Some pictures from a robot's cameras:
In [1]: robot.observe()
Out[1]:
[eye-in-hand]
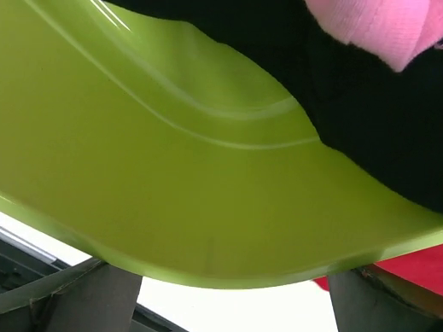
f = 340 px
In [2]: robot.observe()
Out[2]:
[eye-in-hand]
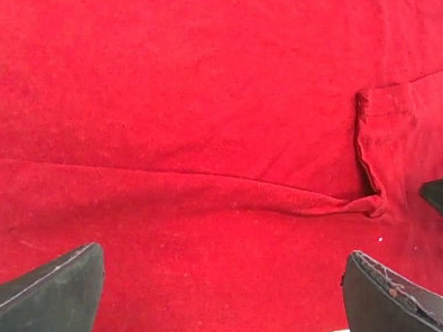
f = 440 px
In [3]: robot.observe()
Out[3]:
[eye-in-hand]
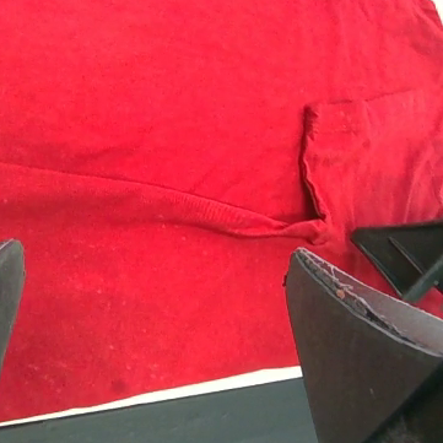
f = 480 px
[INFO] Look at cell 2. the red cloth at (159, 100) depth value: 29.0 cm
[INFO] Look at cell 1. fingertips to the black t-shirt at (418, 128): 8.7 cm
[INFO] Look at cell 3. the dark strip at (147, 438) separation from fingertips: 20.8 cm
